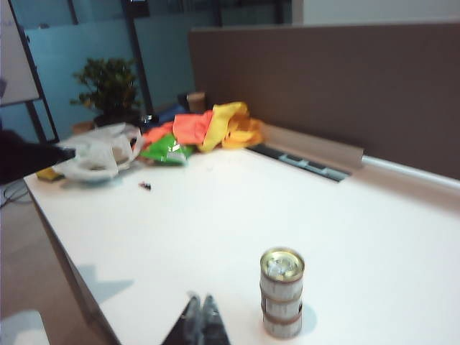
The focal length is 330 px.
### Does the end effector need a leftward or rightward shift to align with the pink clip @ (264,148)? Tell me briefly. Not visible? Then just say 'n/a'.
n/a

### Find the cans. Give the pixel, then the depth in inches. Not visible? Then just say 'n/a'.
(282,292), 15 inches

